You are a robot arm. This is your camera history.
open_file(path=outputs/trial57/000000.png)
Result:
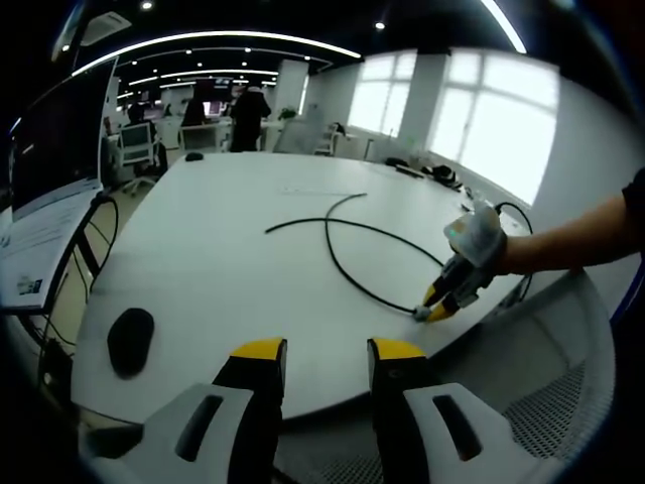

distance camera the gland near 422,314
12 inches.

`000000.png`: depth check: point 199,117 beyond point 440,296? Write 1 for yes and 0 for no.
1

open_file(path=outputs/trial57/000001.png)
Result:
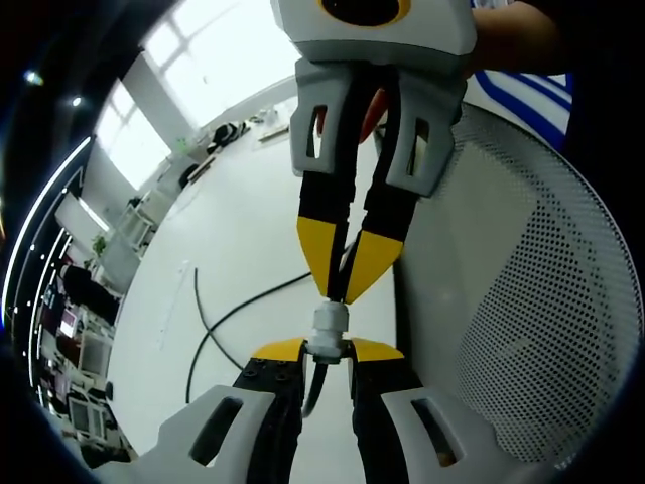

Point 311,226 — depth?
4 inches.

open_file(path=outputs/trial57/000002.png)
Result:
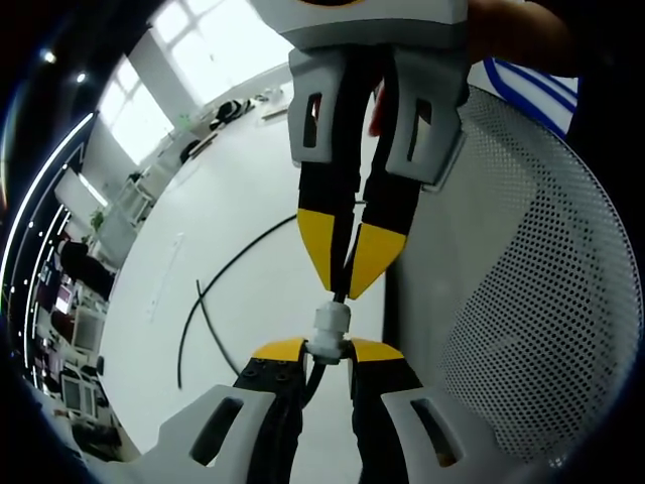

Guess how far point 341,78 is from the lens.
3 inches.

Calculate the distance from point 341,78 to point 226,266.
16 inches.

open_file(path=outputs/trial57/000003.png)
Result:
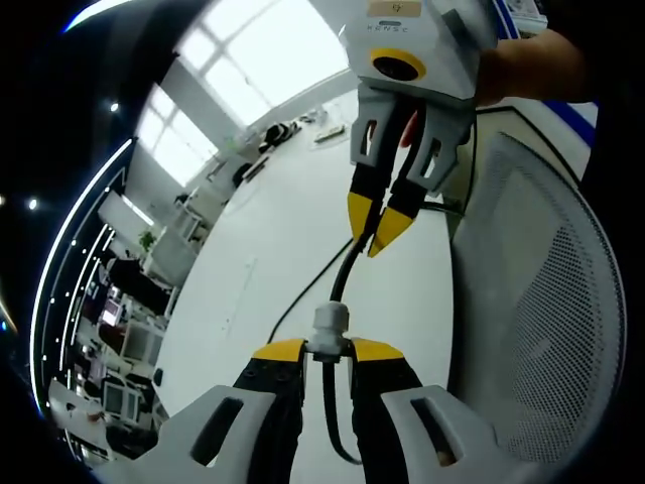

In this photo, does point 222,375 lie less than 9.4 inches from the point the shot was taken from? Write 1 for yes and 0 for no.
0

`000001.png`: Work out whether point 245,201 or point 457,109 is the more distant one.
Point 245,201.

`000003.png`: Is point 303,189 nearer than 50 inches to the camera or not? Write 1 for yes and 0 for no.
1

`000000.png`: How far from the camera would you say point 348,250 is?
17 inches.

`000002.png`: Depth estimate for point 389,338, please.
10 inches.

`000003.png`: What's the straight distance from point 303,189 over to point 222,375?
27 inches.

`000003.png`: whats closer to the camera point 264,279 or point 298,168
Point 264,279.

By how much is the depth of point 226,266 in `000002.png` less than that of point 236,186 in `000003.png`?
40 inches.

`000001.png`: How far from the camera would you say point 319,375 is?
4 inches.

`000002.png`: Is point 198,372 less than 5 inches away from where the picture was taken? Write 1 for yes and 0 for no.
0

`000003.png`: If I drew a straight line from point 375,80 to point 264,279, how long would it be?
22 inches.

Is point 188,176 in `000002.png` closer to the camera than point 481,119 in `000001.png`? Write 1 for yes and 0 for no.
0

